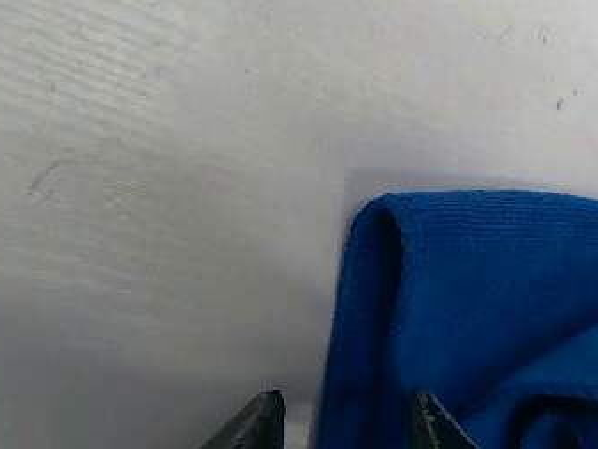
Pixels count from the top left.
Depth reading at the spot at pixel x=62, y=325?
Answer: Approximately 12.9 cm
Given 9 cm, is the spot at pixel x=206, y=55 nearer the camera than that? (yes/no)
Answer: No
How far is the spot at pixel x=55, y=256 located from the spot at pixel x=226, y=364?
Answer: Approximately 4.0 cm
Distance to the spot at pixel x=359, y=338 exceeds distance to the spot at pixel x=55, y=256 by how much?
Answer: Approximately 2.5 cm
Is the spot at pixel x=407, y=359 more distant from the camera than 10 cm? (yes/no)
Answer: Yes
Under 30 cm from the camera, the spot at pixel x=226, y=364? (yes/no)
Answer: Yes
